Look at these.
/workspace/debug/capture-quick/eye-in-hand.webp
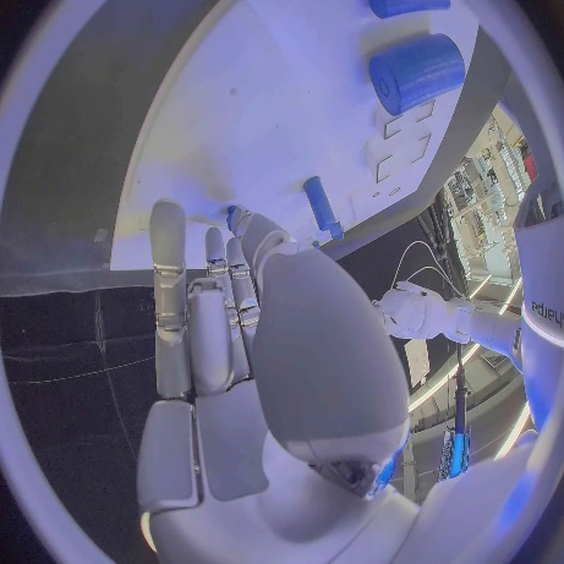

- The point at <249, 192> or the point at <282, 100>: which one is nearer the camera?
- The point at <282, 100>.
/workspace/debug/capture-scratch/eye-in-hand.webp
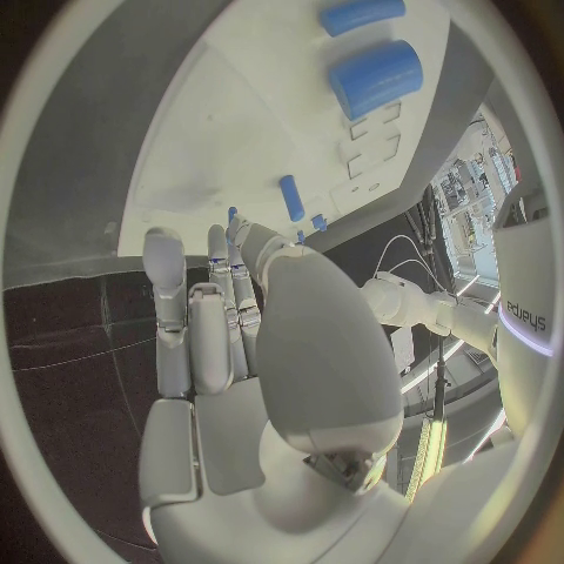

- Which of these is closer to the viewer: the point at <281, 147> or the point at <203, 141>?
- The point at <203, 141>.
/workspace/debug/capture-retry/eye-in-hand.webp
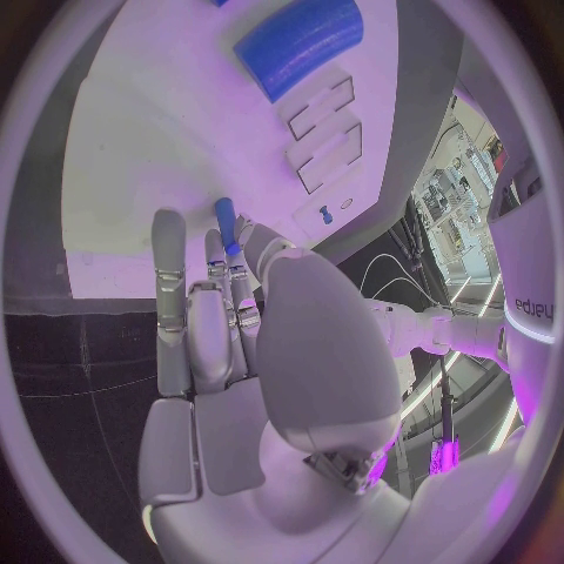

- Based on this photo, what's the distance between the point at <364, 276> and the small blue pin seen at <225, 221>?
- About 0.700 metres.
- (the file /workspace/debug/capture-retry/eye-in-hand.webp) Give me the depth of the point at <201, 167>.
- About 0.098 metres.
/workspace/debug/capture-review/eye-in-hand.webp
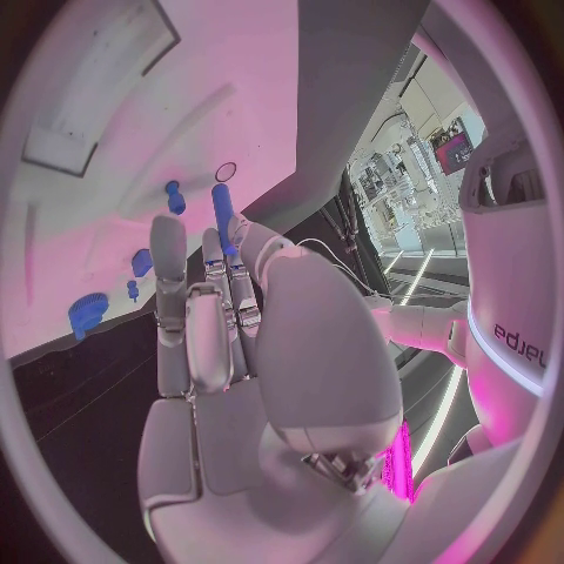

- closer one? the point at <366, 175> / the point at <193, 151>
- The point at <193, 151>.
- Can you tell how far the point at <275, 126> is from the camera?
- About 0.119 metres.
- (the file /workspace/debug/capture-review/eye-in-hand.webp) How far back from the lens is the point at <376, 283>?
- About 1.438 metres.
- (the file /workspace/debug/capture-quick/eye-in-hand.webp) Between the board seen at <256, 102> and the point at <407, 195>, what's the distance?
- About 0.382 metres.
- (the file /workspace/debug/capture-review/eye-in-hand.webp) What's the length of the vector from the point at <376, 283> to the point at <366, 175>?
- About 2.403 metres.
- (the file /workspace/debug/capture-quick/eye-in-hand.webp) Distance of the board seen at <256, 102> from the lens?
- About 0.070 metres.
